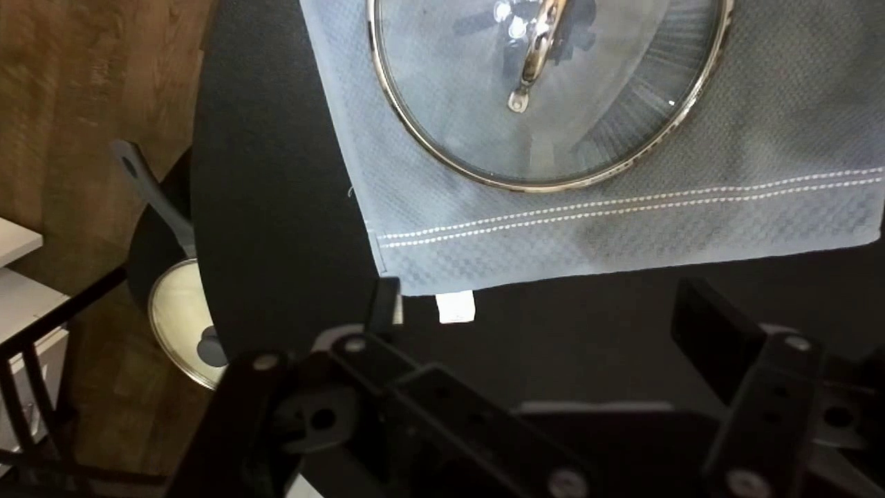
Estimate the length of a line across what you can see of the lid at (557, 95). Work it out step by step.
Physical size ≈ 22.7 cm
Endpoints: (387, 95), (697, 95)
Size in the image = 697 − 387 = 310 px
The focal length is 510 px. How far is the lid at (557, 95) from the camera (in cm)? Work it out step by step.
Depth = focal length × physical size ÷ size in the image = 510 × 22.7 ÷ 310 = 37.3 cm
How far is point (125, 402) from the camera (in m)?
1.450
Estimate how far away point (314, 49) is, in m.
0.388
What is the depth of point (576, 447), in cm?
8.5
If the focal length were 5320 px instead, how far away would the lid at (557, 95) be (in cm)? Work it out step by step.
Depth = focal length × physical size ÷ size in the image = 5320 × 22.7 ÷ 310 = 389.6 cm
